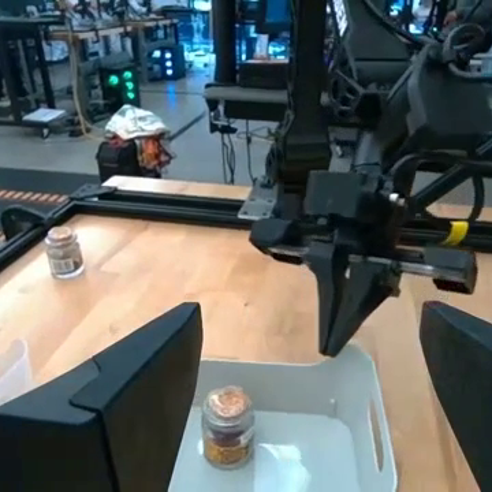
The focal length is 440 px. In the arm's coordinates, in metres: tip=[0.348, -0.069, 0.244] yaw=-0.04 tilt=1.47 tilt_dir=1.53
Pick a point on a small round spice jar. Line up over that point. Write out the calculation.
Small round spice jar: at (227, 412)
Going straight down, the gripper lands: below the image
Gap right in the image: about -0.031 m
Gap up in the image: about 0.149 m
Image right, in the arm's axes = (cos(yaw), sin(yaw)) = (cos(-0.04), sin(-0.04)) = (0.999, -0.040)
Image up, in the arm's axes = (-sin(yaw), cos(yaw)) = (0.040, 0.999)
Move = gap right * image right + gap up * image up = -0.031 * (0.999, -0.040) + 0.149 * (0.040, 0.999) = (-0.025, 0.150) m
New position = tip + move = (0.348, -0.069) + (-0.025, 0.150) = (0.323, 0.081) m
Distance to move = sqrt((-0.025)^2 + 0.150^2) = 0.152 m
Lined up to begin with (within 0.02 m)? 0.152 >= 0.02, so no
